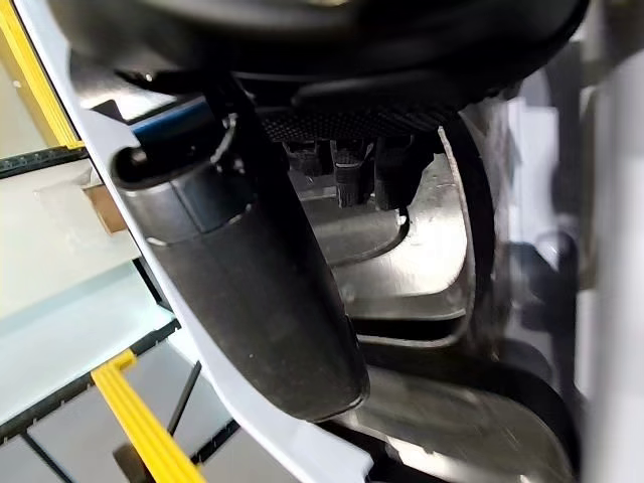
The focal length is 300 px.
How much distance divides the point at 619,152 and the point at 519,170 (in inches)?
2.59

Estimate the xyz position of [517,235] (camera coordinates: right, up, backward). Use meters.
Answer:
(0.121, 0.009, -0.187)

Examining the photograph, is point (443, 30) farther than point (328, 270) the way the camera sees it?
No

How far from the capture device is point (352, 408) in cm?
8.9

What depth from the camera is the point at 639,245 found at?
10.7cm

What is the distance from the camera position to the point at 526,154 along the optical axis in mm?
170

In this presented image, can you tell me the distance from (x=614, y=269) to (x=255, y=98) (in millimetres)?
151

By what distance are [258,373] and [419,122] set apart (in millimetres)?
69

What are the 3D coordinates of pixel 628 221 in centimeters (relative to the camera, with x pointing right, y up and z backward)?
(11.4, 1.1, -11.1)

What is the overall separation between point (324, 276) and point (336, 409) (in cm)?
4.1

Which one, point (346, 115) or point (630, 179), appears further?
point (630, 179)

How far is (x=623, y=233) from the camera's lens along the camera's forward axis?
0.114 metres

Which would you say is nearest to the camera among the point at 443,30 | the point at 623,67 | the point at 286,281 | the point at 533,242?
the point at 443,30

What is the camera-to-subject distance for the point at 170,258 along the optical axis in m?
0.059

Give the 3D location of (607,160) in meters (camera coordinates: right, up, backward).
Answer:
(0.116, 0.036, -0.121)

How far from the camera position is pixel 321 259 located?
0.247ft

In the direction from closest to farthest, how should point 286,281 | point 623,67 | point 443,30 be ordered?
point 443,30 < point 286,281 < point 623,67

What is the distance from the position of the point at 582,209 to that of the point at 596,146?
0.033 meters

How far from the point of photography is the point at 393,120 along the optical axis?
0.200ft

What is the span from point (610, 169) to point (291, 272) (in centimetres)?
13.7

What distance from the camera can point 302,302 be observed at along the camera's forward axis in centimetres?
6.8

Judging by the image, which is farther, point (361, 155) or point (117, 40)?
point (361, 155)

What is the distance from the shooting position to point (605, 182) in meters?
0.125
